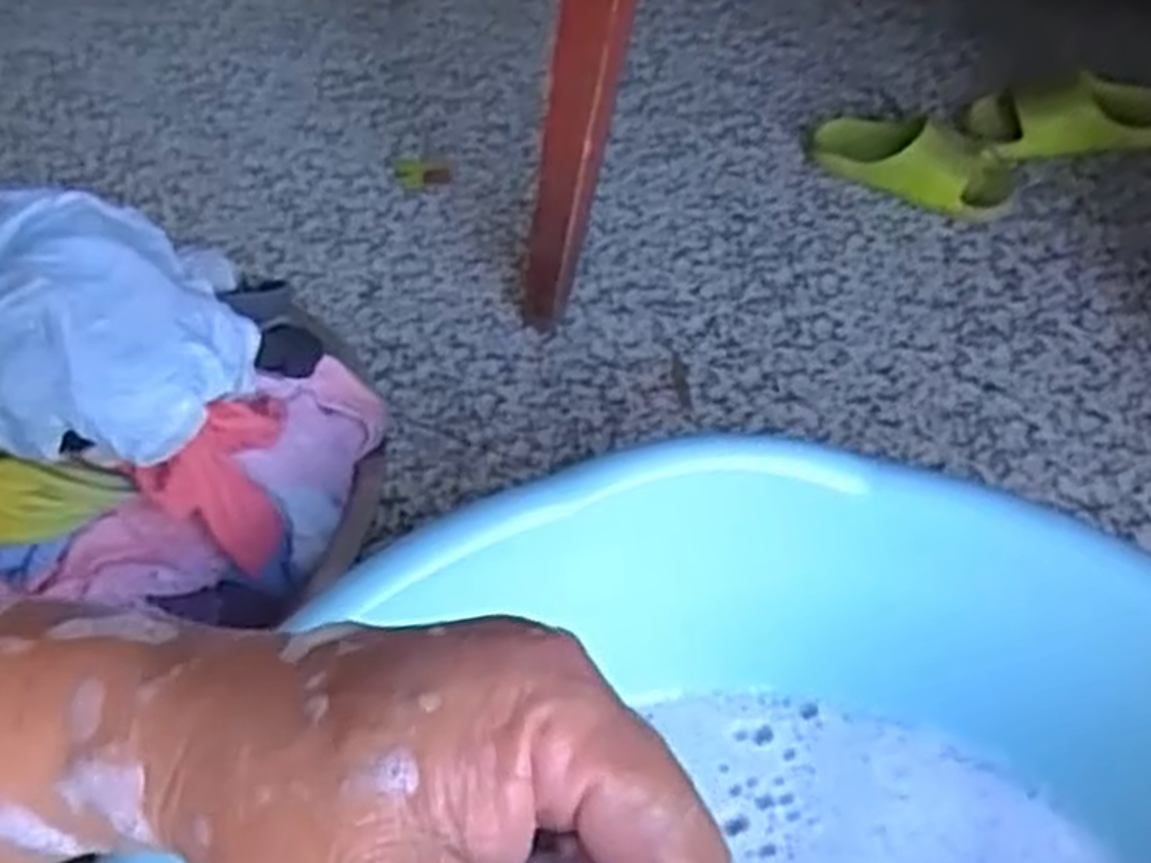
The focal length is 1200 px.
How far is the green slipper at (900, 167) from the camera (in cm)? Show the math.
Opposite edges: (818, 123), (1012, 196)
True size parallel to the image plane ≈ 18.0 cm
Size in the image = sqrt((1012 - 818)^2 + (196 - 123)^2) = 207 px
Depth = focal length * true size / size in the image = 1200 * 18.0 / 207 = 104.3 cm
